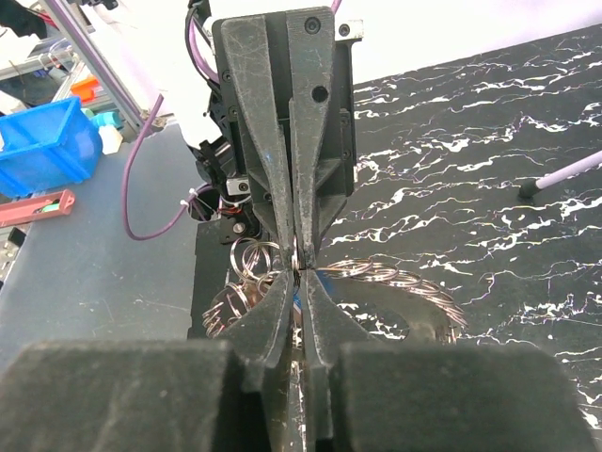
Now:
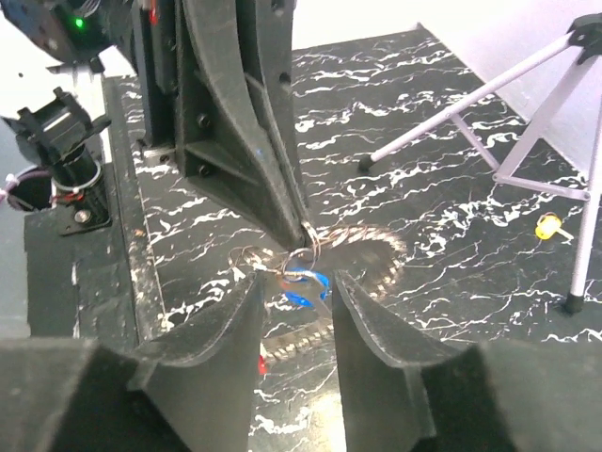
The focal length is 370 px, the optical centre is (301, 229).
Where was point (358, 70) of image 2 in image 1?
[532, 77]
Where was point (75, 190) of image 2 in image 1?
[236, 205]
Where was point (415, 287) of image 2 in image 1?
[580, 349]
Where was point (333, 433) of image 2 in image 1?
out of view
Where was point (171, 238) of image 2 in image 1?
hidden
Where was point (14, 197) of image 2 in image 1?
[193, 207]
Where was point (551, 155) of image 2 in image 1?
out of view
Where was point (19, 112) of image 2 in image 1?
[200, 144]
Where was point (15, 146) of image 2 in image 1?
[195, 168]
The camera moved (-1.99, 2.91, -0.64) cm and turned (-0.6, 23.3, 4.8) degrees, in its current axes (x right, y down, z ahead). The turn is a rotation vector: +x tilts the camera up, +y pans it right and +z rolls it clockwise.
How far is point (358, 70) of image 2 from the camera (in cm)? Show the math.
Match in image 1: (532, 77)
Lens distortion: small
With the camera's turn undone = (532, 77) rotated by (0.6, -23.3, -4.8) degrees = (347, 83)
Parallax in y = 83 - 70 = 13 px
Pixels from centre = 83 - 229 = -146 px
Depth = (focal length * move down - pixels from centre * move ahead) / parallax = (370 * 2.91 - (-146) * (-0.64)) / 13 = (1076.7 - 93.44) / 13 = 983.26 / 13 = 75.6 cm
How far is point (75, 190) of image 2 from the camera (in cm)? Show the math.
Match in image 1: (236, 205)
Lens distortion: small
With the camera's turn undone = (236, 205) rotated by (0.6, -23.3, -4.8) degrees = (56, 210)
Parallax in y = 210 - 190 = 20 px
Pixels from centre = 210 - 229 = -19 px
Depth = (focal length * move down - pixels from centre * move ahead) / parallax = (370 * 2.91 - (-19) * (-0.64)) / 20 = (1076.7 - 12.16) / 20 = 1064.54 / 20 = 53.2 cm
